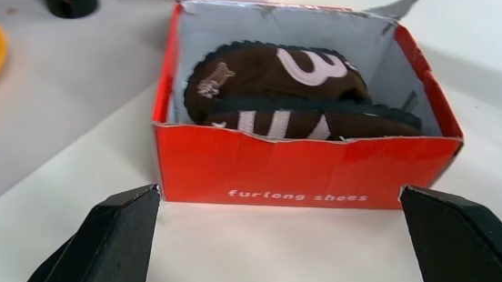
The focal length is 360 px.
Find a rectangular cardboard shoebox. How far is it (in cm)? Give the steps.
Location: (208, 165)
Opposite edges: (153, 106), (446, 100)
Size in the image = √((446 - 153)² + (106 - 100)²) = 293 px
Actual size ≈ 20.0 cm
Distance = focal length · actual size / size in the image = 360 · 20.0 / 293 = 24.6 cm
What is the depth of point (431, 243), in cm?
8.7
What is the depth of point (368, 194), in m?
0.261
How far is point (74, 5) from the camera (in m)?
0.389
